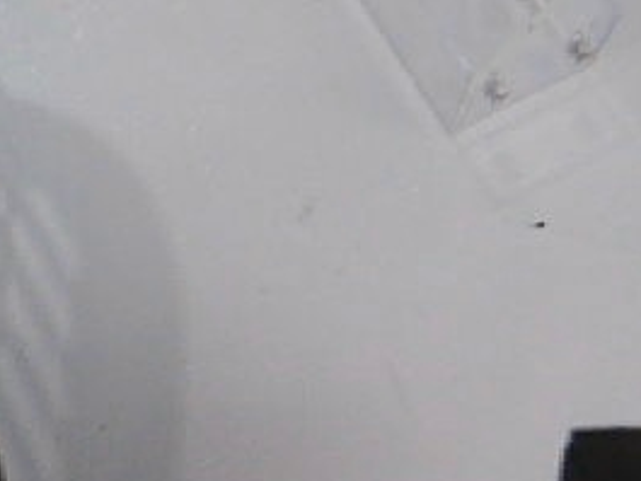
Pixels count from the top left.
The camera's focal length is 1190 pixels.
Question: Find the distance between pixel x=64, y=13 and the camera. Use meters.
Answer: The camera is 0.375m from pixel x=64, y=13.

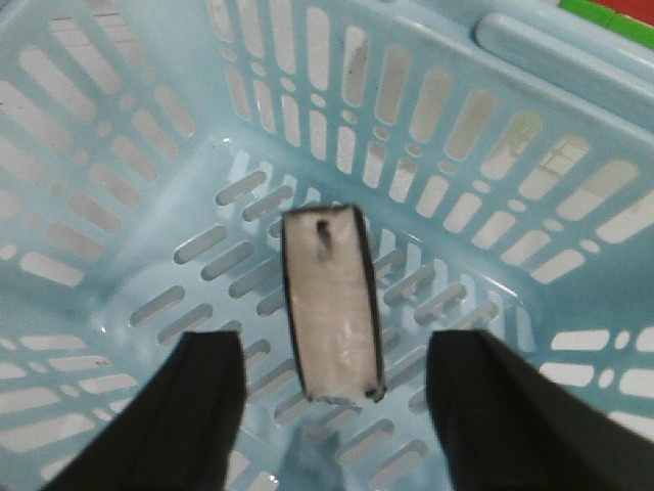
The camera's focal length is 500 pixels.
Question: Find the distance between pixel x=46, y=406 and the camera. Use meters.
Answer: The camera is 0.214m from pixel x=46, y=406.

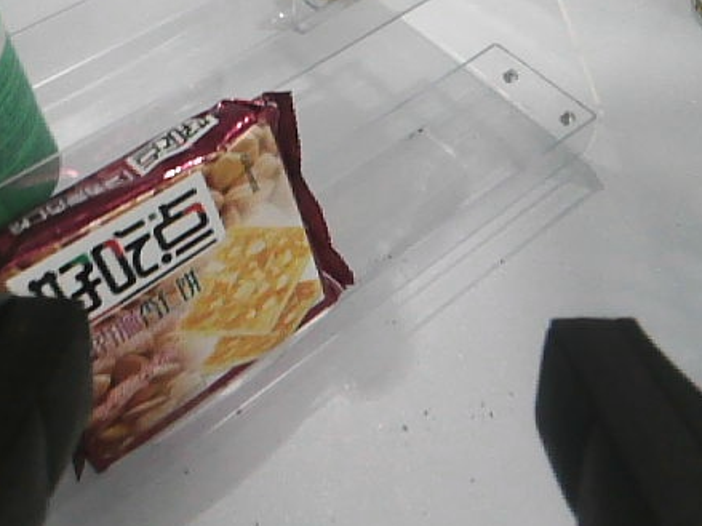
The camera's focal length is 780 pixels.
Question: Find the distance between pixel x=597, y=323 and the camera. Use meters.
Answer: The camera is 0.109m from pixel x=597, y=323.

